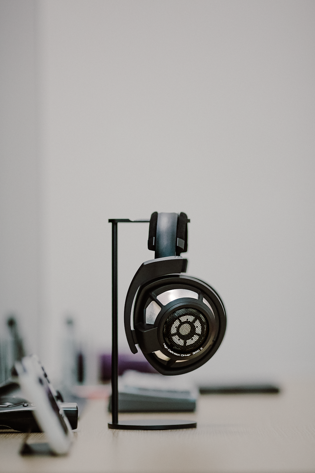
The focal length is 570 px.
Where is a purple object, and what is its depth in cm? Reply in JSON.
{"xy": [123, 364], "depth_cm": 113.8}
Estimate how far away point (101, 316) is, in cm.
136.1
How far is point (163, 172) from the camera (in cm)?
135.4
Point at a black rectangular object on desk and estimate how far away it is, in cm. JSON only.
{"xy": [154, 403], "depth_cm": 90.0}
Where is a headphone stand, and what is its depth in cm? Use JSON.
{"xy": [115, 353], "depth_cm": 82.8}
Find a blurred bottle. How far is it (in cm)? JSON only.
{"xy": [71, 357], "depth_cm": 114.0}
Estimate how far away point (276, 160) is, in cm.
134.9
